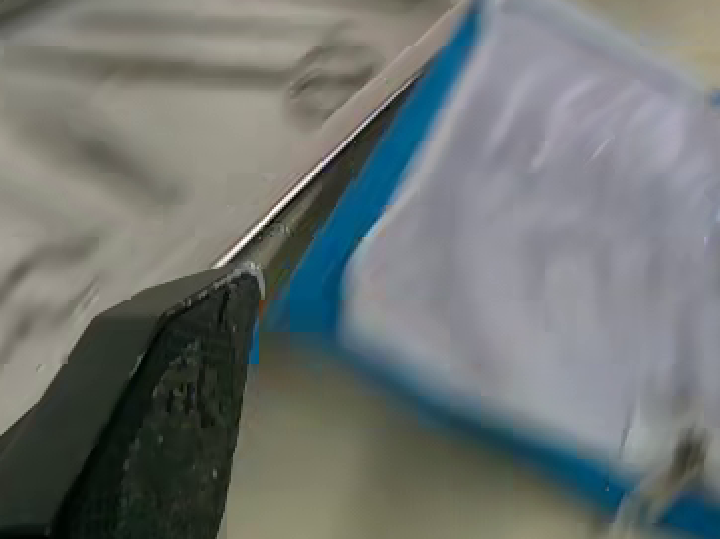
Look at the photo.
Question: Quick sanity check: the surface at column 156, row 394 more than 3.9 inches out from the camera? Return a boolean.
Answer: False

Question: Is the surface at column 82, row 148 in front of the surface at column 52, row 241, as seen from the camera? Return a boolean.
Answer: False

Question: What distance is the surface at column 665, row 351 from the camera at?
Answer: Around 6.7 inches

Question: distance from the surface at column 86, row 275 to the surface at column 156, row 394?
Answer: Around 6.1 inches

Question: Work out how far the surface at column 86, row 275 is from the camera's viewpoint.
Answer: Around 8.6 inches

Question: From this vantage point, how far off is the surface at column 701, row 255?
Answer: Around 7.6 inches

